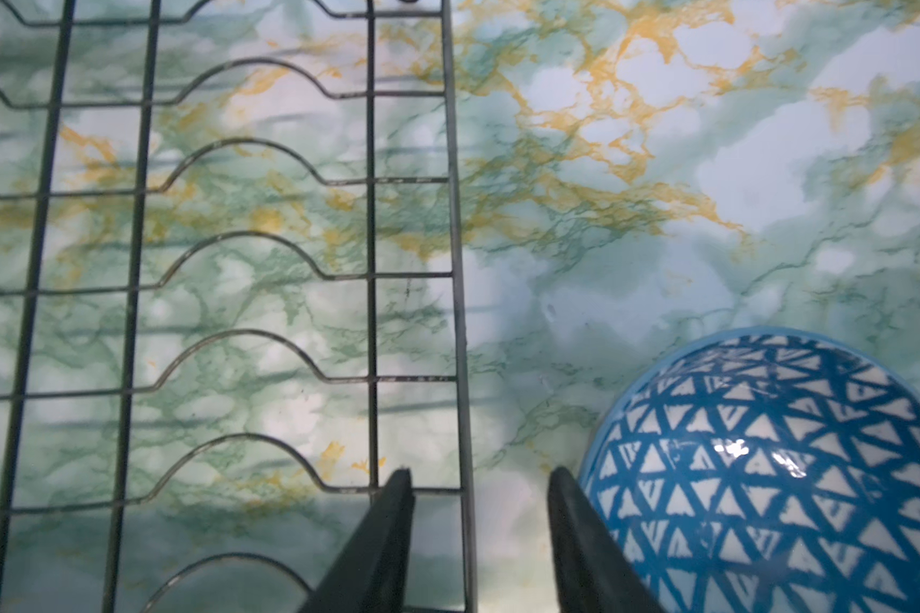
How long is a straight line from the fingertips to the blue triangle-patterned bowl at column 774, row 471? Round it.
14 cm
wrist view, how much up or down to line the jaws with the dish rack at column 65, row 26? Round it.
up: 11 cm
Sideways adjustment for the dish rack? Round it.
left: 19 cm
